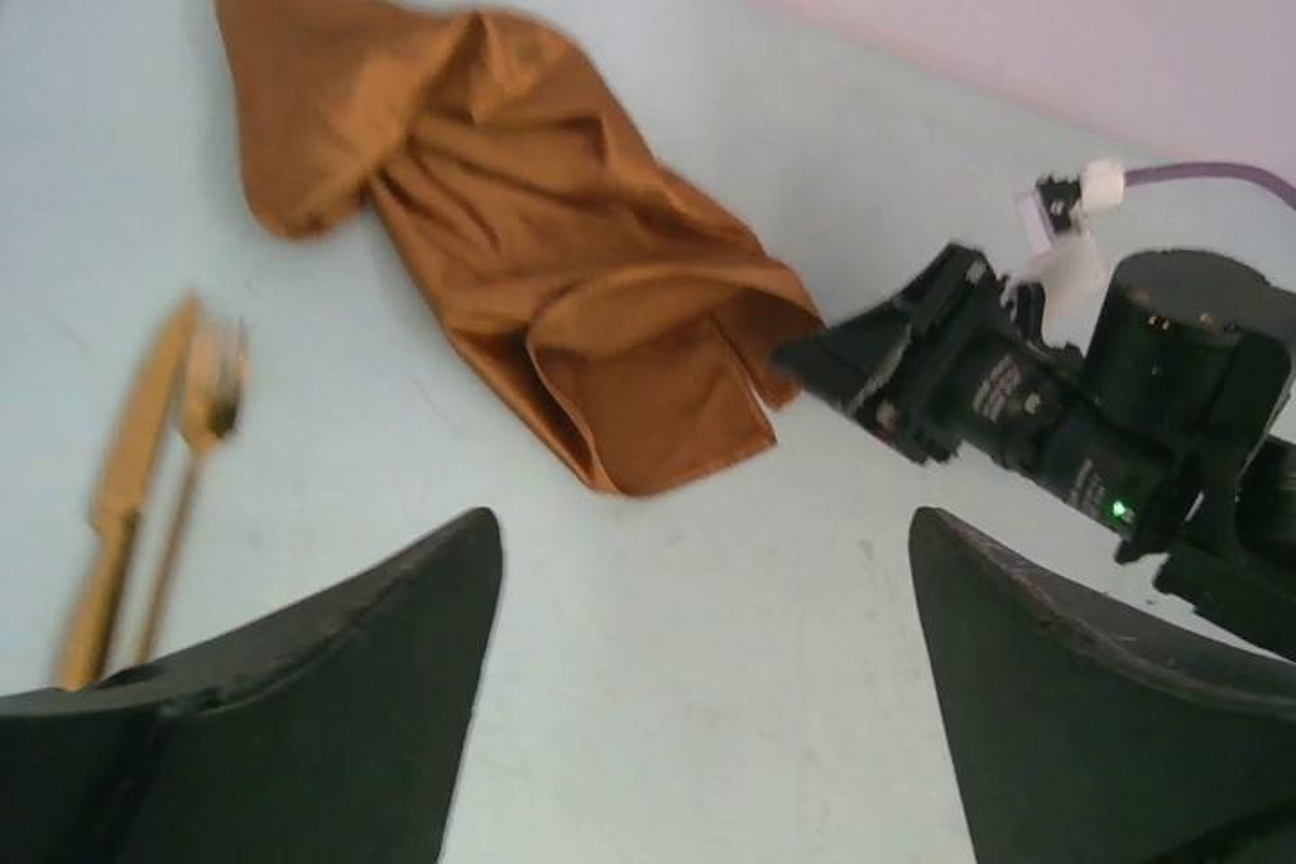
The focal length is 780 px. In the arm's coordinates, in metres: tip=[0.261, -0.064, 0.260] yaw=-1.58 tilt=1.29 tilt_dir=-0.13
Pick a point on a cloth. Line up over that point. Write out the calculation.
Cloth: pixel (612, 297)
Where the gripper would land: (505, 658)
Error right in the picture ≈ 0.035 m
Error up in the picture ≈ 0.189 m
Picture right, in the arm's axes = (cos(yaw), sin(yaw)) = (cos(-1.58), sin(-1.58)) = (-0.009, -1.000)
Picture up, in the arm's axes = (-sin(yaw), cos(yaw)) = (1.000, -0.009)
Move = error right · picture right + error up · picture up = 0.035 · (-0.009, -1.000) + 0.189 · (1.000, -0.009) = (0.189, -0.037) m
Goal = tip + move = (0.261, -0.064) + (0.189, -0.037) = (0.450, -0.101) m
Distance to move = √(0.189² + (-0.037)²) = 0.193 m
Lined up already (within 0.02 m)? 0.193 ≥ 0.02, so no
